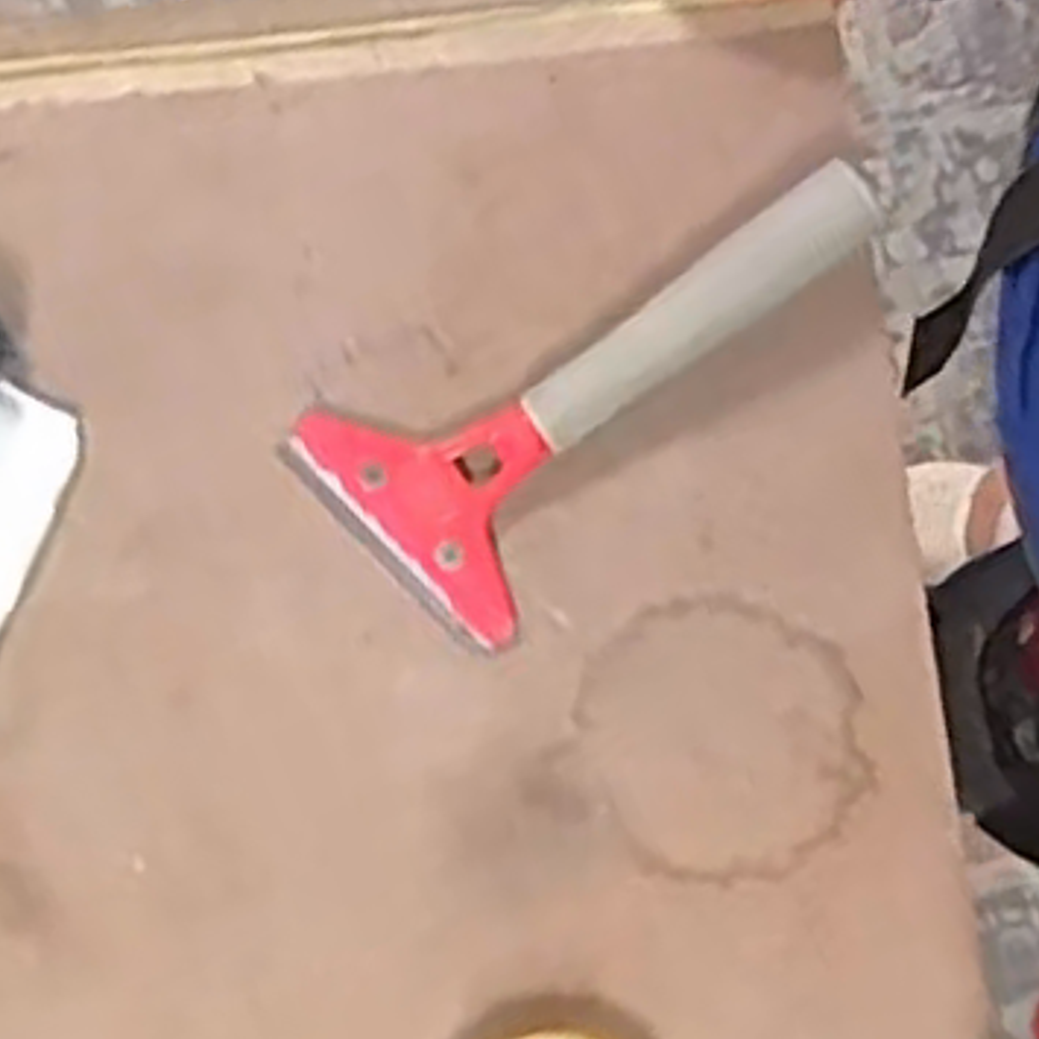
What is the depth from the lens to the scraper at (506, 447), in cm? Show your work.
Edges: (410, 589), (841, 158)
Physical size parallel to the image plane ≈ 20.6 cm
Size in pixels = √((841 - 410)² + (589 - 158)²) = 610 px
Focal length ≈ 1720 px
Distance from the camera = focal length · physical size / size in pixels = 1720 · 20.6 / 610 = 58.1 cm
